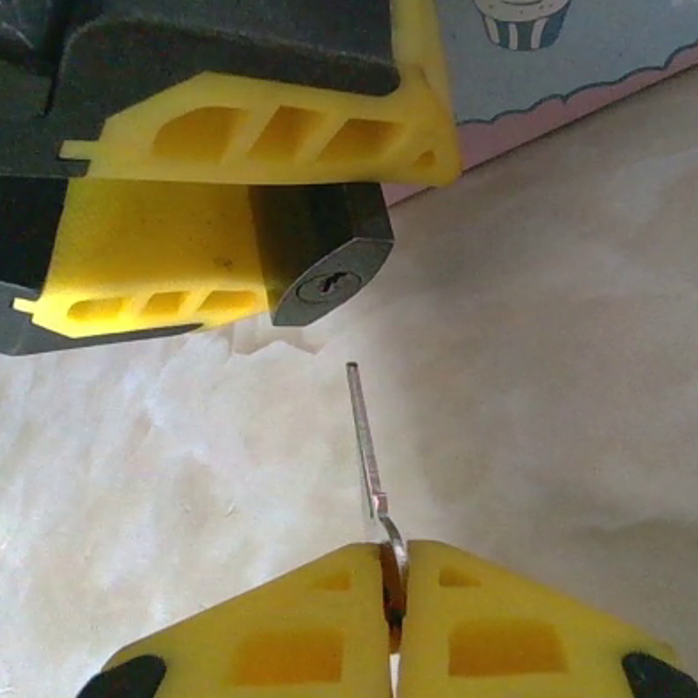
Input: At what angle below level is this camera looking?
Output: 38 deg
